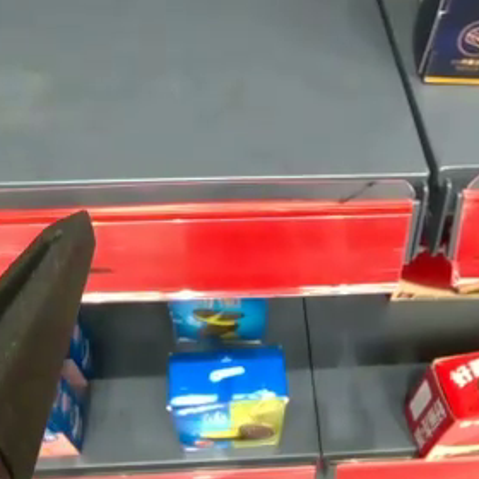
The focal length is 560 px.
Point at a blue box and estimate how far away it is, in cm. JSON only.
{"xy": [228, 384], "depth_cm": 44.0}
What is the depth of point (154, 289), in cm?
21.5
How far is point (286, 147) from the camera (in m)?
0.213
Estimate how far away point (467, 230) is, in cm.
21.6
